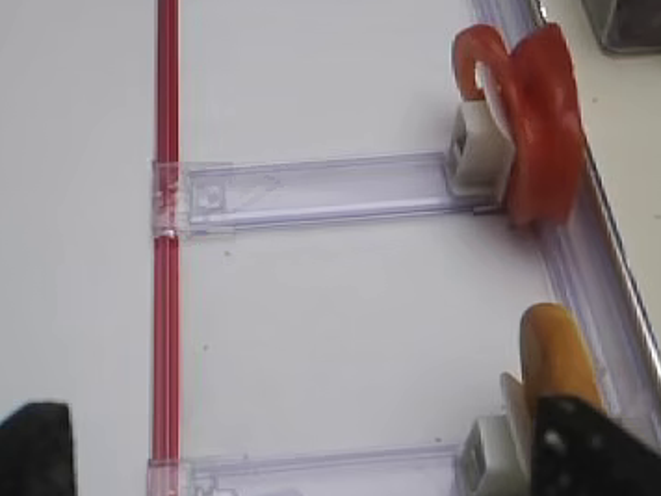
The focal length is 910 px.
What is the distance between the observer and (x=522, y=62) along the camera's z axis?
378 millimetres

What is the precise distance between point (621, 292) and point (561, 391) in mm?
126

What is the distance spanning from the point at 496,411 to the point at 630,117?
16.7 centimetres

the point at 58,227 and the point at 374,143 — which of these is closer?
the point at 58,227

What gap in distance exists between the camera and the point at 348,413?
13.85 inches

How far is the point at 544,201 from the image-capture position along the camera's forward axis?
364mm

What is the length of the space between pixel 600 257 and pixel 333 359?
12.1 cm

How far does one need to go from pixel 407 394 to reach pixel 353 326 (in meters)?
0.04

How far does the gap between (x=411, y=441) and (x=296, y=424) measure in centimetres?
4.4

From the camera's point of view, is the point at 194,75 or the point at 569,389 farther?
the point at 194,75

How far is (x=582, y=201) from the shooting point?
1.299 feet

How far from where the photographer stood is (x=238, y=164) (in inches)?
16.46

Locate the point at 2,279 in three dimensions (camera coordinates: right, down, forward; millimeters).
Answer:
(-139, 13, 383)

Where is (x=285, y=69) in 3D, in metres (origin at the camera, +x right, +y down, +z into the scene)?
(-0.023, -0.089, 0.451)

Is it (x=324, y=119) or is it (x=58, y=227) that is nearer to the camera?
(x=58, y=227)

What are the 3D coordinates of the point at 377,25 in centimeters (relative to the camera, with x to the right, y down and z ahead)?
(2.4, -11.4, 46.9)

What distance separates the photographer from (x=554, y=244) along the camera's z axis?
15.54 inches

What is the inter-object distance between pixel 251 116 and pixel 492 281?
0.14 m

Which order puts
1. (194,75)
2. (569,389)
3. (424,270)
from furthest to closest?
(194,75) > (424,270) > (569,389)

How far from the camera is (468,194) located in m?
0.40

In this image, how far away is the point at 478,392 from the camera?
35.8 centimetres

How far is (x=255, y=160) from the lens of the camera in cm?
41.9

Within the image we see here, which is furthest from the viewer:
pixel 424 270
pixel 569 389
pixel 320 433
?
pixel 424 270
